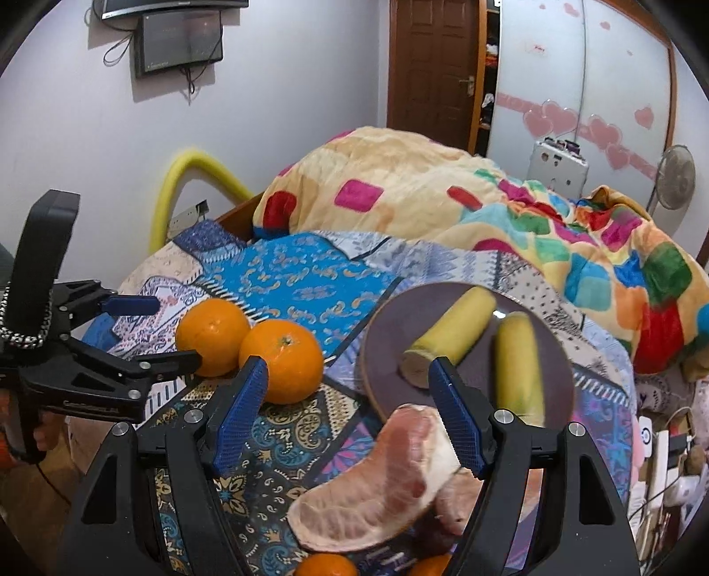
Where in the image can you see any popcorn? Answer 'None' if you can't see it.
None
What's the 3D distance point (370,328) to point (427,318)? A rough figure will do. Say it as you would aloud.
Six centimetres
Depth of point (297,297) from the viewer? A rough figure will do. Say it as you would aloud.
Twenty-eight centimetres
From this vantage point, how far off is the stalks @ (452,335)? A rough figure will do. Say it as you would aloud. Answer 'None' if you can't see it.
Twenty centimetres
Could you estimate how far the plate @ (386,337) is from the camera? A rough figure will do. Say it as you would aloud. Answer 'None' if you can't see it.
Twenty-three centimetres
Locate any oranges with one point. Answer 'None' if you can't see it.
(282,361)
Give the pixel coordinates of a pink pomelo segment. Answer 'None' if you can't see it.
(381,479)
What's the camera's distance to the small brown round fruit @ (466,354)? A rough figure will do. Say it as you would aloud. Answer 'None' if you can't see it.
None
